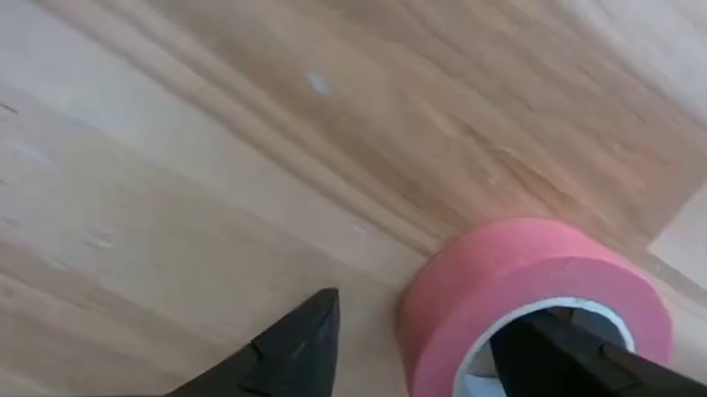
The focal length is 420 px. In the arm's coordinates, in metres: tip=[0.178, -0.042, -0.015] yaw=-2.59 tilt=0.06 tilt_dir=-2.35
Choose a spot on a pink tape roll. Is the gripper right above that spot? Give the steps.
Pink tape roll: pixel (524, 264)
Going straight down, the gripper lands at: (419, 304)
Gap right in the image ≈ 0.021 m
Gap up in the image ≈ 0.017 m
Image right, in the arm's axes = (cos(yaw), sin(yaw)) = (cos(-2.59), sin(-2.59)) = (-0.852, -0.524)
Image up, in the arm's axes = (-sin(yaw), cos(yaw)) = (0.524, -0.852)
Move = gap right × image right + gap up × image up = 0.021 × (-0.852, -0.524) + 0.017 × (0.524, -0.852) = (-0.009, -0.025) m
Target = tip + move = (0.178, -0.042) + (-0.009, -0.025) = (0.169, -0.067) m
Distance to move = √((-0.009)² + (-0.025)²) = 0.027 m
Lined up (within 0.02 m)? 0.027 ≥ 0.02, so no
